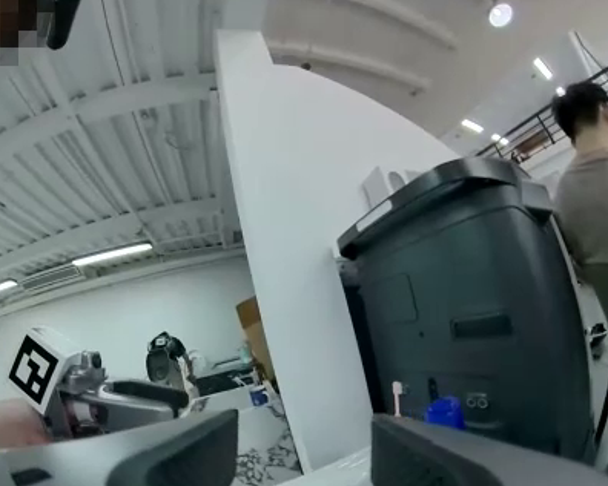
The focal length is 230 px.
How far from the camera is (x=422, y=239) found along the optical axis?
1.607 ft

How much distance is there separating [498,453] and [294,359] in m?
0.610

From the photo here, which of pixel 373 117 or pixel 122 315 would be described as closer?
pixel 373 117

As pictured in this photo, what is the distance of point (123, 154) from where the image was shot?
1.823 meters

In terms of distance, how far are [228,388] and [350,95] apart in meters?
3.273

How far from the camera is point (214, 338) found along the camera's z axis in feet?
11.209

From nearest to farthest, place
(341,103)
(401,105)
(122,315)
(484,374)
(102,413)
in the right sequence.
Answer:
(102,413)
(484,374)
(341,103)
(122,315)
(401,105)

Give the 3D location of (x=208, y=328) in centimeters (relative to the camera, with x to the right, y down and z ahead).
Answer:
(-160.2, 136.5, 344.2)

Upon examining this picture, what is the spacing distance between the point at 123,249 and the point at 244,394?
2745 millimetres

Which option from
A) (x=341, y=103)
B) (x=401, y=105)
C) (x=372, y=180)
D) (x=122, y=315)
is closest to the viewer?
(x=372, y=180)

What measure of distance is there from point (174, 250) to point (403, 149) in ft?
12.220

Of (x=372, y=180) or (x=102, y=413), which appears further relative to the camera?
(x=372, y=180)

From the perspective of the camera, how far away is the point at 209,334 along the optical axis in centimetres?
341.3

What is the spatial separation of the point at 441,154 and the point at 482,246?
3026 millimetres

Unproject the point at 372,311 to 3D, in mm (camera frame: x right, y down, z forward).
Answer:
(208, 203, 654)

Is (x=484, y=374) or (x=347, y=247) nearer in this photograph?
(x=484, y=374)

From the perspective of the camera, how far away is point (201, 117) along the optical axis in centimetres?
185.1

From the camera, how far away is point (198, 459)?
0.164 ft

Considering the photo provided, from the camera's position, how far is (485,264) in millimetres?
369

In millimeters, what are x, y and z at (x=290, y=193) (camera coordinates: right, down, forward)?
(-42, -161, 765)

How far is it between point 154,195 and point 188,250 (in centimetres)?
156.2

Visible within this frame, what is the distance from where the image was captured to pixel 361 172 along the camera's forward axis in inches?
82.41

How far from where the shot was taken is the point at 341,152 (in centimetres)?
211.8
